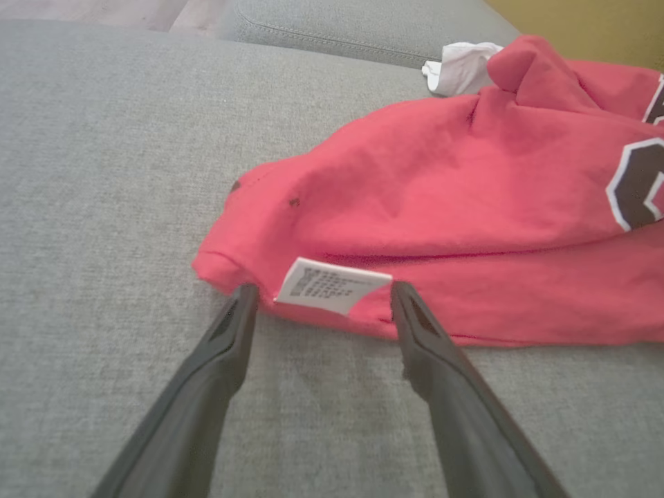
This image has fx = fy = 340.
> How far from the camera would you say the spot at pixel (x=456, y=279) is? Report lengths in cm. A rough figure will do.
13
> Depth estimate for the spot at pixel (x=91, y=234), please. Report lengths in cm. A rough figure will do.
13
> Who is nearer to the camera, the spot at pixel (x=6, y=348) or the spot at pixel (x=81, y=206)?
spot at pixel (x=6, y=348)
> How far does the camera sit from the spot at pixel (x=243, y=308)? Report lengths in cm. A rough figure will do.
9
> Camera-to-spot at pixel (x=88, y=340) range? Report lengths in cm. A rough figure will do.
10
> Tell me the distance between the camera and the spot at pixel (x=636, y=342). Report lengths in cm. A rough figure will do.
14
